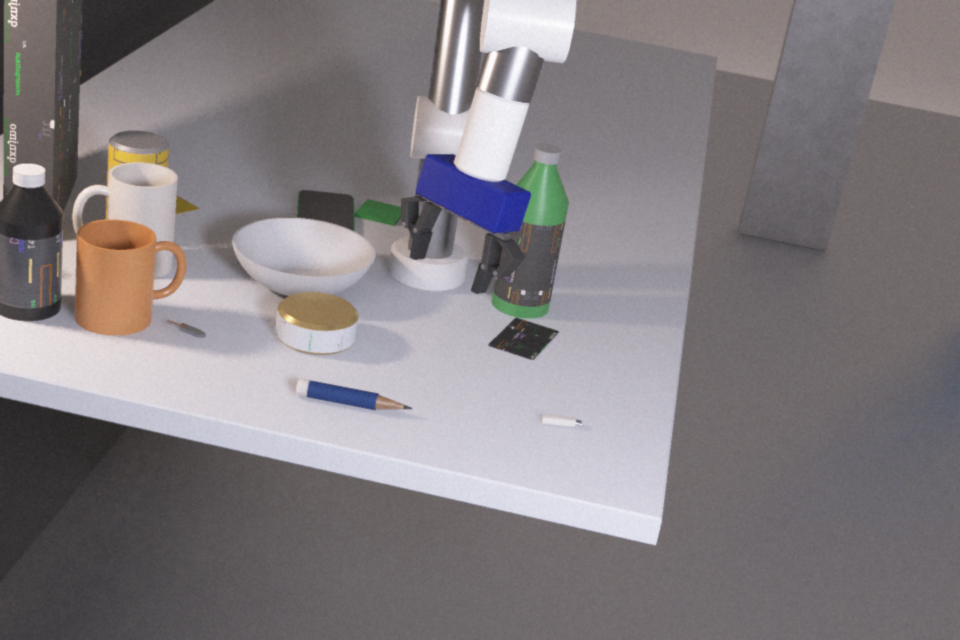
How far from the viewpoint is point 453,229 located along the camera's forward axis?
5.515ft

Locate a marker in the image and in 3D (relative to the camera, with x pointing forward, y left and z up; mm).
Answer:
[346, 395], at (1414, 130, -73)

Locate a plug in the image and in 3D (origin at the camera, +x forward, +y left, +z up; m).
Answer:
[560, 420], at (1.447, -0.080, -0.100)

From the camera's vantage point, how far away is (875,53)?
13.121 feet

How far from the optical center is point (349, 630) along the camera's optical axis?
7.869ft

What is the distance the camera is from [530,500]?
134.1cm

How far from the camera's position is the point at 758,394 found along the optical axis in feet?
11.09

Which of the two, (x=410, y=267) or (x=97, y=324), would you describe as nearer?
(x=97, y=324)

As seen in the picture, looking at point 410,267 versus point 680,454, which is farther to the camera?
point 680,454

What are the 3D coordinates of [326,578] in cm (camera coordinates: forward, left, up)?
(251.4, 26.5, -44.6)

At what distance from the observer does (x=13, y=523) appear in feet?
7.80

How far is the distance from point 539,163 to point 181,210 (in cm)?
47.0

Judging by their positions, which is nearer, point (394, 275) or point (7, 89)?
point (7, 89)

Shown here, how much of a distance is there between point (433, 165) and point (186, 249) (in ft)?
1.49

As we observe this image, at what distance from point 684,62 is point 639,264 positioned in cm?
102.3

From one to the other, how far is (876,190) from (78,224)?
3.70 meters

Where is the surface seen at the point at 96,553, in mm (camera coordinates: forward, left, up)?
(2481, 653, -397)

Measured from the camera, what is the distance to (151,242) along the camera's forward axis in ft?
4.82

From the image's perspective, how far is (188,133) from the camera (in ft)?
6.66
